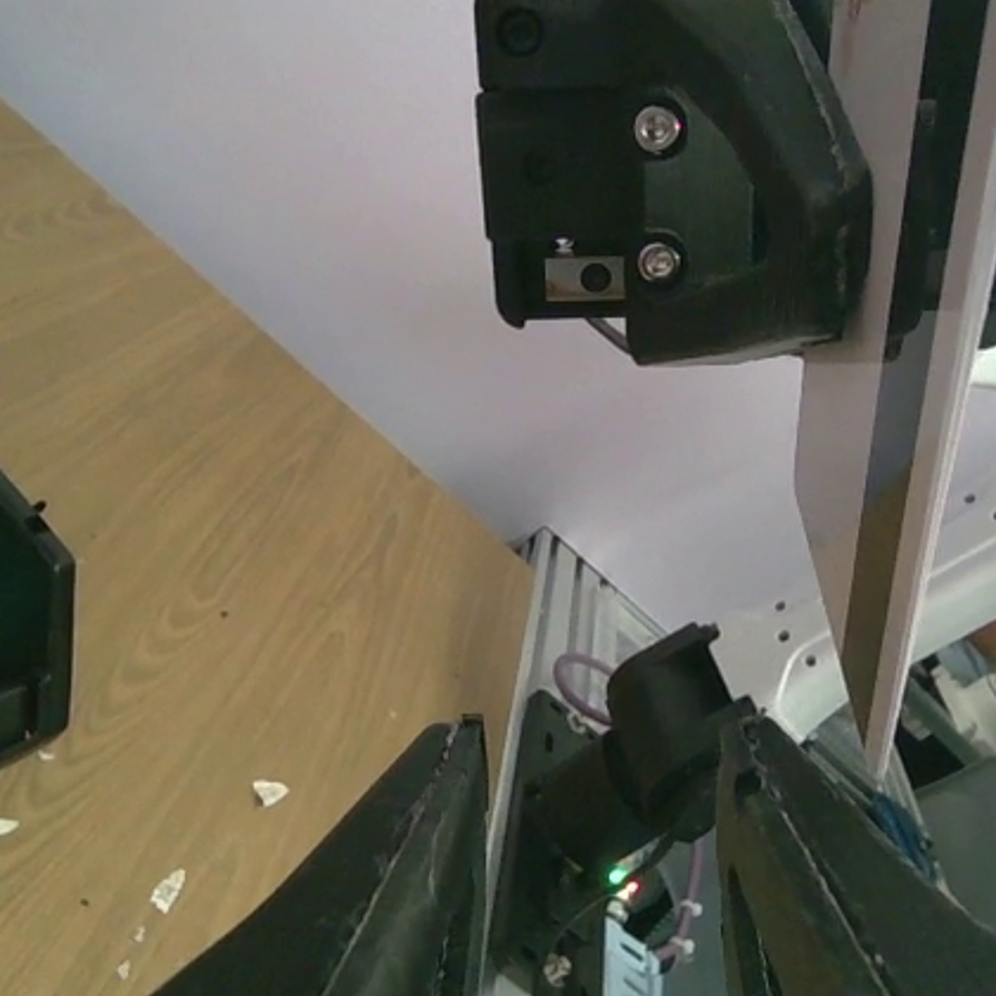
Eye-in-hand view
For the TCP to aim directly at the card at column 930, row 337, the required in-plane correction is 1.0 inches to the right and 1.9 inches up.
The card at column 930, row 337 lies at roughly 2.9 inches from the camera.
